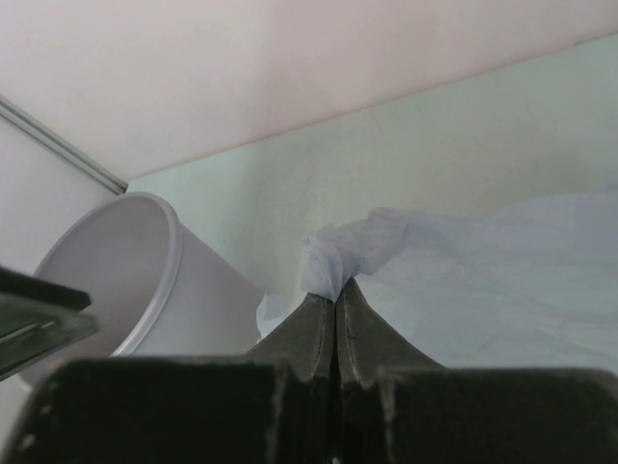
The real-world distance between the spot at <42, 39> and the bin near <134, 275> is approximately 50 centimeters.
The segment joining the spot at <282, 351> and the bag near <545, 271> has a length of 46 centimeters.
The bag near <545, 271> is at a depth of 45 centimeters.
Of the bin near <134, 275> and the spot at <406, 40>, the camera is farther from the spot at <406, 40>.
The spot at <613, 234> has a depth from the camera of 46 centimeters.
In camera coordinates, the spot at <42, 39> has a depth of 77 centimeters.
